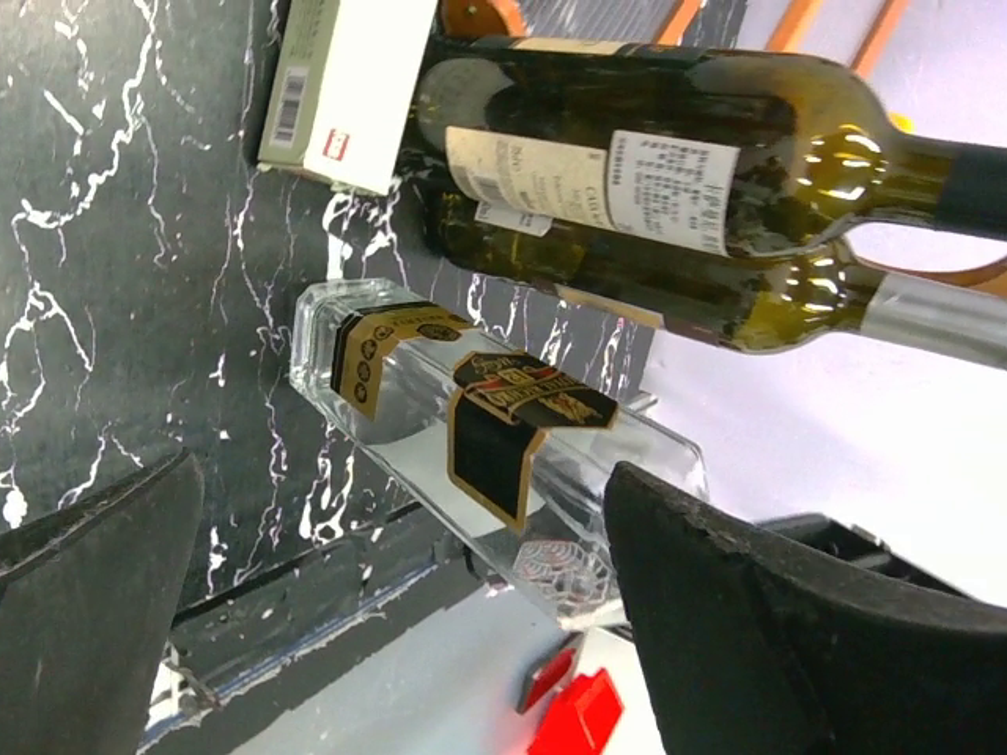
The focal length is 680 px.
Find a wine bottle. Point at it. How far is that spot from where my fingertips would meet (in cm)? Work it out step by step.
Where the fingertips would meet: at (397, 465), depth ≈ 14.9 cm
Wine bottle: at (727, 153), depth ≈ 23.2 cm
Forward = object depth − fingertip depth = 23.2 − 14.9 = 8.3 cm
Right of the fingertips ≈ 11.2 cm
Down from the fingertips ≈ -9.7 cm
Distance = √(forward² + right² + down²) = √(8.3² + 11.2² + (-9.7)²) = 17.0 cm
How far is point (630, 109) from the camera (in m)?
0.25
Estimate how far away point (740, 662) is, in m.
0.09
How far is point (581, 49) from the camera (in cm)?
27.6
